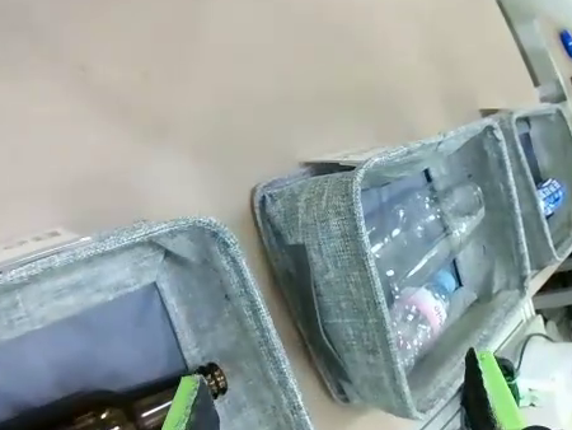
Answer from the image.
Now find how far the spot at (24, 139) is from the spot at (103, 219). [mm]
88 mm
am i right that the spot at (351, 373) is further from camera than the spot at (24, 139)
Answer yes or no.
yes
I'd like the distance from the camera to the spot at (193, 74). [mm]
402 mm
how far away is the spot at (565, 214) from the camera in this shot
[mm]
757 mm
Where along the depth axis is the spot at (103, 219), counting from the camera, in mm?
327 mm
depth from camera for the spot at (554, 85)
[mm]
1632 mm
